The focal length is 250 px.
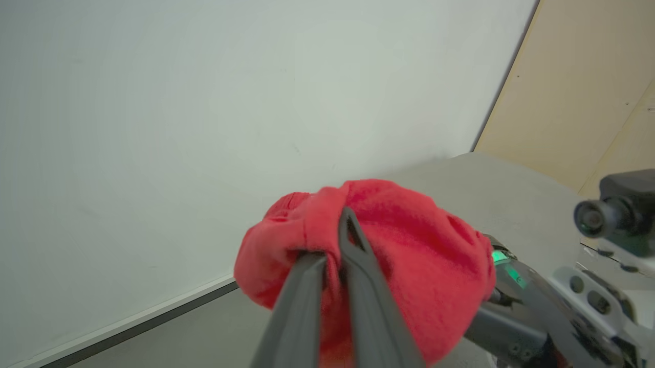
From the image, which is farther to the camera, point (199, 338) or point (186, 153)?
point (199, 338)

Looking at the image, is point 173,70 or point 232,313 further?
point 232,313

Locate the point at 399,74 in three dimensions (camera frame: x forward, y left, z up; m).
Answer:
(0.785, -0.230, 0.387)

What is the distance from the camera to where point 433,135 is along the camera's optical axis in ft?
3.773

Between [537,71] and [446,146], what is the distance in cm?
56.6

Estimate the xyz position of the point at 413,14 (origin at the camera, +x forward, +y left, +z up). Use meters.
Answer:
(0.696, -0.245, 0.522)

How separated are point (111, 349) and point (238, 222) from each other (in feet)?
1.373

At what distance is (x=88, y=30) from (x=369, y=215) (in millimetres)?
460

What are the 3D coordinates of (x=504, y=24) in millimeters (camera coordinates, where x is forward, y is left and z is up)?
(1097, -815, 790)

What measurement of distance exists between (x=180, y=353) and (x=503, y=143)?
1702mm

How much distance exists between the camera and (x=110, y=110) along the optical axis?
14.45 inches

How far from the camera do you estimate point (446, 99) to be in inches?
41.93

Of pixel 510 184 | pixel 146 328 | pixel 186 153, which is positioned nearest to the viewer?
pixel 186 153

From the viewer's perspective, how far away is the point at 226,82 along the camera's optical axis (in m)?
0.464

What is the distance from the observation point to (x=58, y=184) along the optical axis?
362mm

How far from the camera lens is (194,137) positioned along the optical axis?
1.544 ft

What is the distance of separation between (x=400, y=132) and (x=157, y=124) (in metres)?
0.783

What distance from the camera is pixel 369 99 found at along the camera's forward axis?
0.750 meters

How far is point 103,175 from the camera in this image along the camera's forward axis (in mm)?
397

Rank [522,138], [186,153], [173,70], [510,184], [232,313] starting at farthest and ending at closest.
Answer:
1. [522,138]
2. [510,184]
3. [232,313]
4. [186,153]
5. [173,70]

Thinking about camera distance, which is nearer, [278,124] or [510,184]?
[278,124]

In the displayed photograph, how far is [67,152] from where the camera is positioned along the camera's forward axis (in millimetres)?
353

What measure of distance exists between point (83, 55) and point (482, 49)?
52.91 inches
